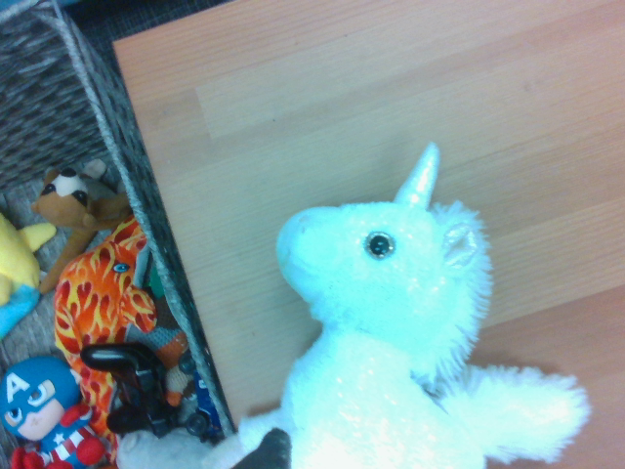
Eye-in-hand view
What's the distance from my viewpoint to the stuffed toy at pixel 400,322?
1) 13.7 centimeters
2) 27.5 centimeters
2) 27.5 centimeters

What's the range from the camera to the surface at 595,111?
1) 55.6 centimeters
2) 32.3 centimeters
2) 32.3 centimeters

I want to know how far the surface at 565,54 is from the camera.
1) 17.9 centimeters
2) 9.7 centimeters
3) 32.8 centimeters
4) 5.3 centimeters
3) 32.8 centimeters

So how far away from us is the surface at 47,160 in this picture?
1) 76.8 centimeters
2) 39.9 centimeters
1) 76.8 centimeters

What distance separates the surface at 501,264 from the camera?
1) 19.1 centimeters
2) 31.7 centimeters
2) 31.7 centimeters

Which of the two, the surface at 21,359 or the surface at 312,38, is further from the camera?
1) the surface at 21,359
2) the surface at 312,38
1) the surface at 21,359

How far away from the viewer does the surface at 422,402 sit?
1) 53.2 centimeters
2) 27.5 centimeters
2) 27.5 centimeters

